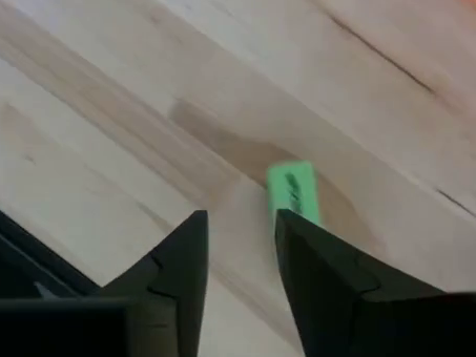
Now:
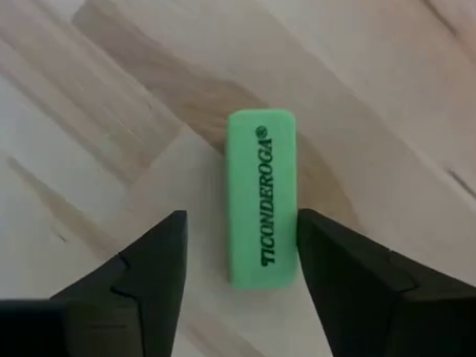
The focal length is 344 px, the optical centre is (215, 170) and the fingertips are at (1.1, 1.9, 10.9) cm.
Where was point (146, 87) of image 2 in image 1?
[215, 151]
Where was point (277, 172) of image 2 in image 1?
[305, 204]
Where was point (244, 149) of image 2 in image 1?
[279, 189]
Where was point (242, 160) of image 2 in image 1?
[279, 196]
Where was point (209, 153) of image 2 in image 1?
[260, 191]
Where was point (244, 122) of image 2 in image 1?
[278, 170]
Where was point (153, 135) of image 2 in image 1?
[221, 180]
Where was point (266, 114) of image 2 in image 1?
[292, 164]
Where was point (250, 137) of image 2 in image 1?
[282, 180]
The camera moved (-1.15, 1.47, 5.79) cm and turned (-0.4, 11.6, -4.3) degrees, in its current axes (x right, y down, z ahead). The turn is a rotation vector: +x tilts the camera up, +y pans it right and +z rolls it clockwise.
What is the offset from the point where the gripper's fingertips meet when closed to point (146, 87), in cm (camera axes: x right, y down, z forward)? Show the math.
In image 1: (215, 151)
Lens distortion: small
With the camera's turn undone = (215, 151) rotated by (0.4, -11.6, 4.3) degrees = (146, 146)
Parallax in y = 146 - 87 = 59 px
Pixels from centre = 146 - 170 = -24 px
Depth = (focal length × move down - pixels from centre × move ahead) / parallax = (344 × 1.47 - (-24) × 5.79) / 59 = (505.68 - (-138.96)) / 59 = 644.64 / 59 = 10.9 cm
Right of the camera = (x - centre x) × depth / focal length = (146 - 215) × 10.9 / 344 = -2.2 cm
Down from the camera = (y - centre y) × depth / focal length = (87 - 170) × 10.9 / 344 = -2.6 cm
Offset = (right, down, depth) - fingertips = (-2.2, -2.6, 10.9) - (1.1, 1.9, 10.9) = (-3.3, -4.5, 0.0) cm
Is that point where the fingertips would close? no
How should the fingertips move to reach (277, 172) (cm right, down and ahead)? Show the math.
In image 1: (305, 204)
Lens distortion: small
With the camera's turn undone = (305, 204) rotated by (0.4, -11.6, 4.3) degrees = (231, 204)
Parallax in x = 231 - 277 = -46 px
Pixels from centre = 231 - 215 = 16 px
Depth = (focal length × move right - pixels from centre × move ahead) / parallax = (344 × (-1.15) - 16 × 5.79) / (-46) = (-395.6 - 92.64) / (-46) = -488.24 / (-46) = 10.6 cm
Right of the camera = (x - centre x) × depth / focal length = (277 - 215) × 10.6 / 344 = 1.9 cm
Down from the camera = (y - centre y) × depth / focal length = (172 - 170) × 10.6 / 344 = 0.1 cm
Offset = (right, down, depth) - fingertips = (1.9, 0.1, 10.6) - (1.1, 1.9, 10.9) = (0.8, -1.8, -0.3) cm
Is that point where the fingertips would close? maybe
